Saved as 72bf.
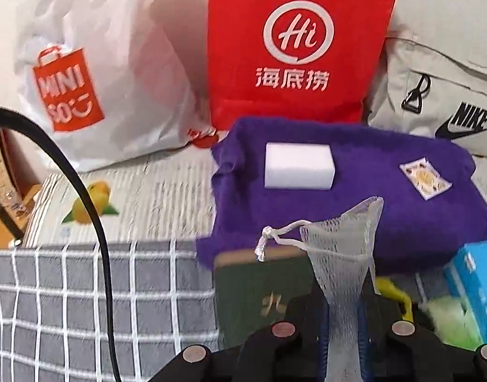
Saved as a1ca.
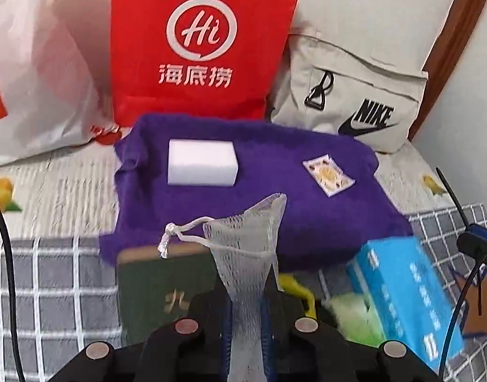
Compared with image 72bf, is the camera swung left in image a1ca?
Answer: no
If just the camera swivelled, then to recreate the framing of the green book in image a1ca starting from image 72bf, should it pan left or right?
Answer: right
